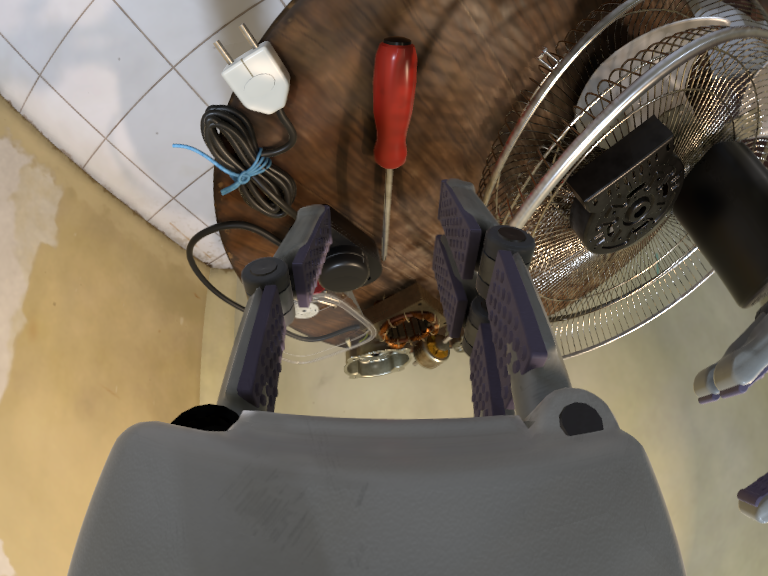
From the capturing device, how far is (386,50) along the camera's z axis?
0.17 meters

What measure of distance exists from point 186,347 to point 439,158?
0.97 metres

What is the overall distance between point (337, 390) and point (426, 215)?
0.60 metres

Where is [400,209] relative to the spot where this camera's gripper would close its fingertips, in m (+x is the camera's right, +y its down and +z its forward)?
(0.016, -0.059, 0.187)

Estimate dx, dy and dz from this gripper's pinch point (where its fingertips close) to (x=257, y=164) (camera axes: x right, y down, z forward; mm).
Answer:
(-94, -74, 93)

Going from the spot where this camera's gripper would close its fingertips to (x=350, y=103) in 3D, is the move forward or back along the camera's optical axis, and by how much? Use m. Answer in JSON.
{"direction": "forward", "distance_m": 0.087}

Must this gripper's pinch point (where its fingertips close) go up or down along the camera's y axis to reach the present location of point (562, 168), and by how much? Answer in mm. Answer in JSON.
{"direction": "up", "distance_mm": 39}

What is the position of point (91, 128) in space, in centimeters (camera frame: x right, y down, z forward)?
(-80.2, -43.8, 58.1)

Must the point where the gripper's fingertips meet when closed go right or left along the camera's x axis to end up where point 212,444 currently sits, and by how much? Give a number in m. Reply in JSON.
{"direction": "left", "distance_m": 0.022}

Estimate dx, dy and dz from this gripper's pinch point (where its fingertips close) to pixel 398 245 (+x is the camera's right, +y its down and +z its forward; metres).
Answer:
(0.016, -0.029, 0.231)

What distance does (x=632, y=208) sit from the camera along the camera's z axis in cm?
21.9

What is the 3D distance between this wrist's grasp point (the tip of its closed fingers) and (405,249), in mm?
242

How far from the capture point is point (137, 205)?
838 millimetres

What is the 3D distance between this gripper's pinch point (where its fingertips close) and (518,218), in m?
0.08

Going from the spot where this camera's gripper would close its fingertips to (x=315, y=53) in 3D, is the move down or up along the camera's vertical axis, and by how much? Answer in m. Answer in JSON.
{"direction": "up", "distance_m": 0.138}

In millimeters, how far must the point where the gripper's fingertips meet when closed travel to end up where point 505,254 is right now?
58

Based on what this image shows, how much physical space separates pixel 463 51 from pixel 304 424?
9.88 inches

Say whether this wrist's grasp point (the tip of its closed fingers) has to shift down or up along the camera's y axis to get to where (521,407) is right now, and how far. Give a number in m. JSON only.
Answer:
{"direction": "down", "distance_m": 0.039}

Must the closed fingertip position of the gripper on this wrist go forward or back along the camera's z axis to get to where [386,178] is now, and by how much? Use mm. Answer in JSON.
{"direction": "forward", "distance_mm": 135}

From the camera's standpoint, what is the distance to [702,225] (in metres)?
0.22
